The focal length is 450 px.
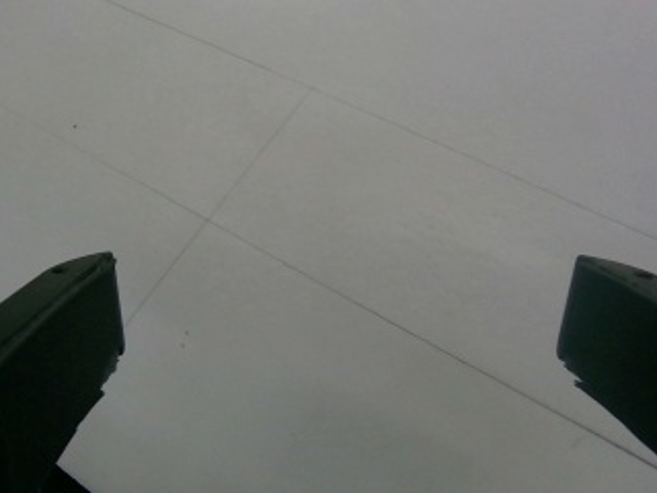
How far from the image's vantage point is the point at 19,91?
225 millimetres

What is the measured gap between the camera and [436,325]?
0.18m

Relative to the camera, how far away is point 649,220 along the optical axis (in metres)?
0.21

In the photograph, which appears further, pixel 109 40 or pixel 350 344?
pixel 109 40

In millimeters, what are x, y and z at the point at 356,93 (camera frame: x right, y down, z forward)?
(14, -80, 234)

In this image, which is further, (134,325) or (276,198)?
(276,198)

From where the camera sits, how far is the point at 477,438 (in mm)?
165

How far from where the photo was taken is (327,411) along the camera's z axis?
165 mm

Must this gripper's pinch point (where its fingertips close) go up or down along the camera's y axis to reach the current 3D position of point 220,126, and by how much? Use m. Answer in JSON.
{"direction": "up", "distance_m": 0.067}

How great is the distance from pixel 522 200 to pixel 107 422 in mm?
198

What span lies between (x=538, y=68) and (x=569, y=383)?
167 mm

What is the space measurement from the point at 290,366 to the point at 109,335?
3.84 inches

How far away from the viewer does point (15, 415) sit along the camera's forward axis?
57 millimetres

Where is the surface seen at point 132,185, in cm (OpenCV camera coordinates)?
(-9.2, -2.8, 20.3)

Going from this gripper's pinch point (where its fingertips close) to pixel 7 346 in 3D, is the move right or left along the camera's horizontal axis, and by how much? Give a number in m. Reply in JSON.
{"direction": "left", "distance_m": 0.044}

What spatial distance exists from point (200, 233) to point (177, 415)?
0.08 m

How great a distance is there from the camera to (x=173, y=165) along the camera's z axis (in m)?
0.21

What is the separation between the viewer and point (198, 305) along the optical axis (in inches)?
7.09

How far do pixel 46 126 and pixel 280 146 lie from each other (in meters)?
0.12

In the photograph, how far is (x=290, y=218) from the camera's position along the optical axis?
200mm

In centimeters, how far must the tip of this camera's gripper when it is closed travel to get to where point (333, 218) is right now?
9.1

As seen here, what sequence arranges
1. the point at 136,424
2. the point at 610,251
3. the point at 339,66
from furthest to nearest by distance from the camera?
the point at 339,66 > the point at 610,251 > the point at 136,424

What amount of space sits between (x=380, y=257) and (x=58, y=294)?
14.1 centimetres

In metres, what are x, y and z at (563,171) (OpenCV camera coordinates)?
(0.111, -0.036, 0.220)

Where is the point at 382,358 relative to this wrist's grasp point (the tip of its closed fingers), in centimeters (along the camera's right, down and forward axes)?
(2.0, 3.7, 6.3)

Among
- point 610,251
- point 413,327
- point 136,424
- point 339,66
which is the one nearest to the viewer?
point 136,424

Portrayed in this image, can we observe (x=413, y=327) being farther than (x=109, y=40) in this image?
No
